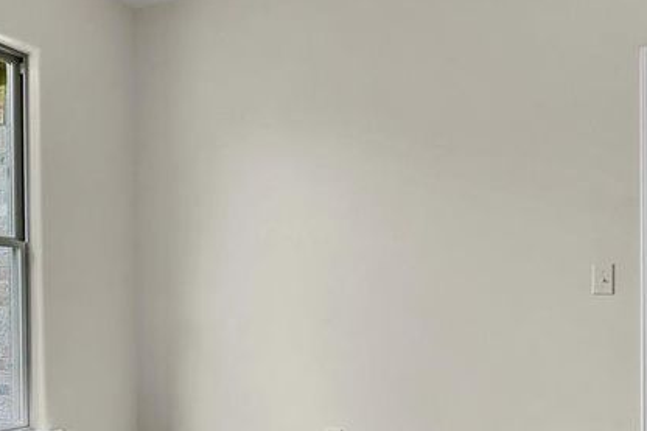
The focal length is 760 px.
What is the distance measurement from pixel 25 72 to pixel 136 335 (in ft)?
4.80

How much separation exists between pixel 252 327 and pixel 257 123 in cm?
103

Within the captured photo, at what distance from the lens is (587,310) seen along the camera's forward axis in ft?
10.5

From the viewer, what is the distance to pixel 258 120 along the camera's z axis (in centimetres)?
394

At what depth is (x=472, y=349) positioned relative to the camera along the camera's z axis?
3.36m

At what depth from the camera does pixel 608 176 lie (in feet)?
10.5

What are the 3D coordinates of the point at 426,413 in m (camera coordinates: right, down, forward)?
(0.47, 0.90, 3.41)

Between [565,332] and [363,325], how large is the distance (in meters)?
0.91

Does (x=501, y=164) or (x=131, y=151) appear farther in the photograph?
(x=131, y=151)

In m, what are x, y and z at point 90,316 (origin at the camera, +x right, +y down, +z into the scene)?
(-1.19, 0.52, 3.79)

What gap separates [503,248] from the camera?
335 centimetres

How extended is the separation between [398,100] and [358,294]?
0.92m

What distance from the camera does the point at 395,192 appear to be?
141 inches

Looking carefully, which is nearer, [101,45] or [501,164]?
[501,164]

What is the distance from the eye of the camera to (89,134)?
3.90 metres

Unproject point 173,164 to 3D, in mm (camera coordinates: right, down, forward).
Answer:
(-813, -267, 4136)

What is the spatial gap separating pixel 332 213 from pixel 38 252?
1.40 m

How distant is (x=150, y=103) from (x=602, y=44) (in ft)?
7.51

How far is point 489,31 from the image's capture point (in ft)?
11.5

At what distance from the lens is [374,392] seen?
11.6 feet

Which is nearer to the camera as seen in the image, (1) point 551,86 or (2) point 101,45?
(1) point 551,86
